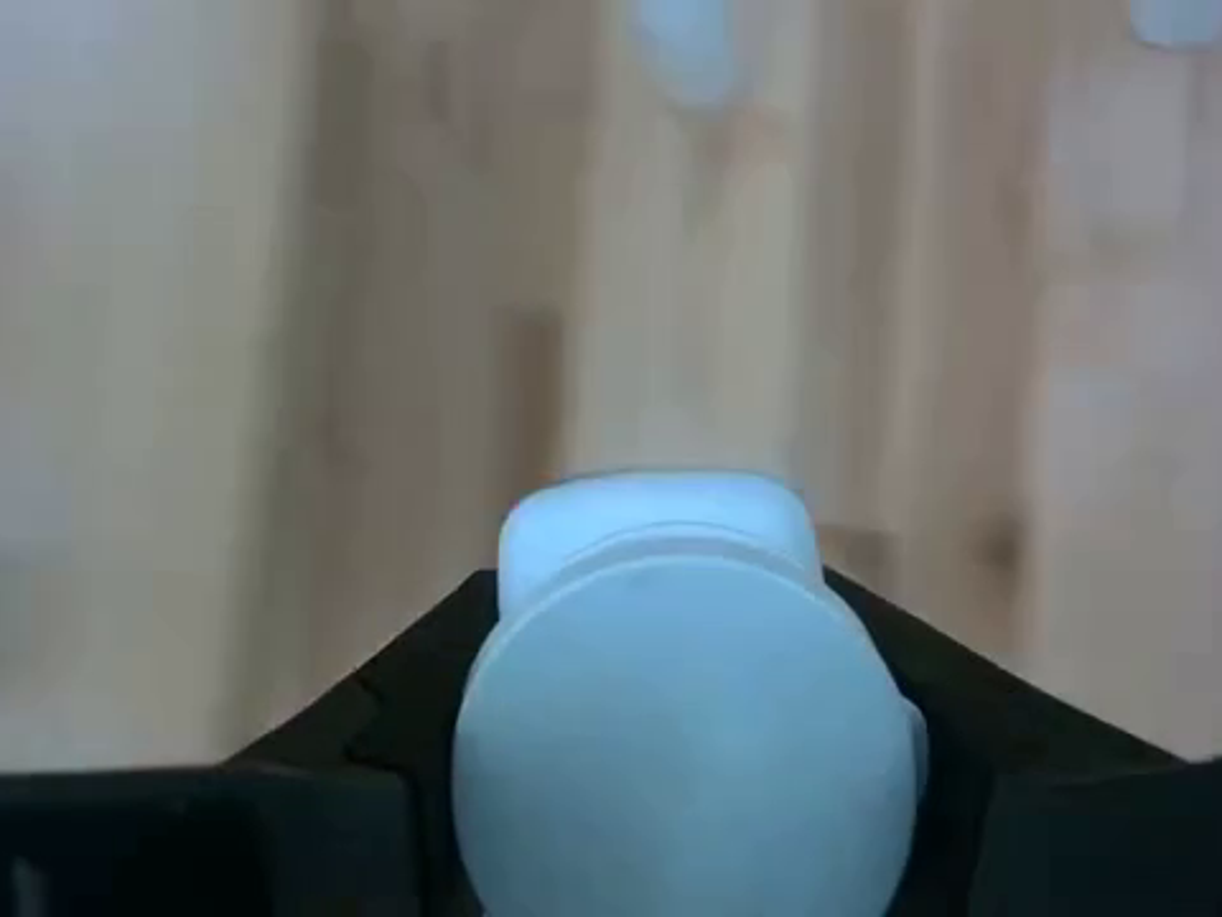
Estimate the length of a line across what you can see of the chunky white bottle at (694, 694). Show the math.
Real size ≈ 3.6 cm
Edge pixels: (467, 694), (899, 694)
Apparent size = 899 − 467 = 432 px
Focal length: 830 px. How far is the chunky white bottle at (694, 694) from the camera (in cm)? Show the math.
Depth = focal length × real size / apparent size = 830 × 3.6 / 432 = 6.9 cm
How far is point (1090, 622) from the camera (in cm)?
27.6
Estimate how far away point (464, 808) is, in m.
0.066
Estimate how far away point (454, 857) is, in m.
0.072
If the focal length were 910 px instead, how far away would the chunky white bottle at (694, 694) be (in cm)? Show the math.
Depth = focal length × real size / apparent size = 910 × 3.6 / 432 = 7.6 cm
